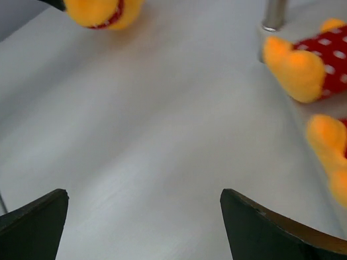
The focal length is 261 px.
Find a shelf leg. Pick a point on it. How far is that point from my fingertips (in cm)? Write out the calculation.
Where the fingertips would meet: pixel (143, 195), depth ≈ 14.9 cm
Shelf leg: pixel (275, 15), depth ≈ 33.1 cm
Ahead = object depth − fingertip depth = 33.1 − 14.9 = 18.2 cm
Right of the fingertips ≈ 16.6 cm
Down from the fingertips ≈ -20.7 cm
Straight-line distance = √(ahead² + right² + down²) = √(18.2² + 16.6² + (-20.7)²) = 32.2 cm
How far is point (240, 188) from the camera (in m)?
0.346
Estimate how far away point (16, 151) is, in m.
0.469
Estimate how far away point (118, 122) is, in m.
0.436
